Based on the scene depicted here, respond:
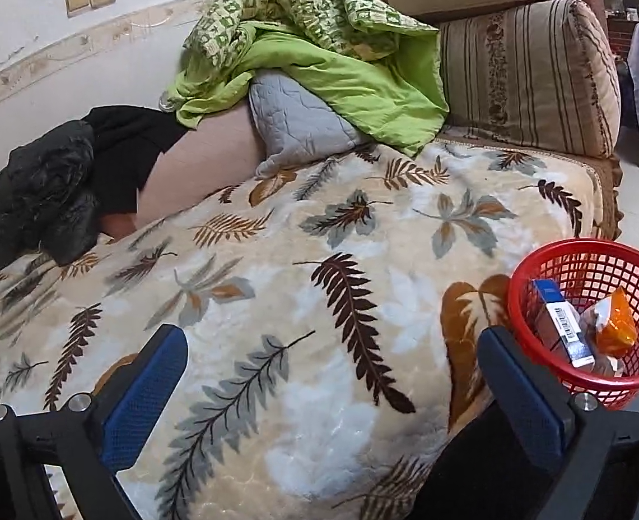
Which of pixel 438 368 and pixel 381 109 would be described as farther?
pixel 381 109

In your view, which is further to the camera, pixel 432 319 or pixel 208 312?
pixel 208 312

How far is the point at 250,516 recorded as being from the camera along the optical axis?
0.664 feet

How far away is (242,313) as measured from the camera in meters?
0.383

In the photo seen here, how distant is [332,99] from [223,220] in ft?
1.367

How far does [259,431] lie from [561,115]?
0.707m

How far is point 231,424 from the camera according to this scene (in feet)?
0.843

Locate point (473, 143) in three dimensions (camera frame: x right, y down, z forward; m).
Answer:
(0.348, -0.258, 0.692)

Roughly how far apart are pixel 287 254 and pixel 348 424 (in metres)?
0.269

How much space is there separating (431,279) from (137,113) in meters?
0.920

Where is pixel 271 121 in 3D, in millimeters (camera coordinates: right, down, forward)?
(-120, -334, 787)

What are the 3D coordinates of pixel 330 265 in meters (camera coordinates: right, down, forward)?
(0.013, 0.006, 0.424)

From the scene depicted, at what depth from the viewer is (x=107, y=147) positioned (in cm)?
73.0

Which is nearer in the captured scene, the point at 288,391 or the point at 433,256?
the point at 288,391

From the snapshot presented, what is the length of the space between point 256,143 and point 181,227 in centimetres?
33.8

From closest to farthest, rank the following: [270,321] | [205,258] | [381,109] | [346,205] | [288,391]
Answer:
[288,391] < [270,321] < [205,258] < [346,205] < [381,109]

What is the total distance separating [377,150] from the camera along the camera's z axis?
2.494 feet

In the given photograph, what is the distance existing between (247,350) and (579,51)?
2.374 ft

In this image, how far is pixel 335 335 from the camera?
0.322 meters

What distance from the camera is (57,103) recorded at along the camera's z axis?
2.454ft

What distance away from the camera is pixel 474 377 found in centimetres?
29.3

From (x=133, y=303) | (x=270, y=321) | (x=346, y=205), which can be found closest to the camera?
(x=270, y=321)

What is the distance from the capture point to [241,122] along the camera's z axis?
85.3cm
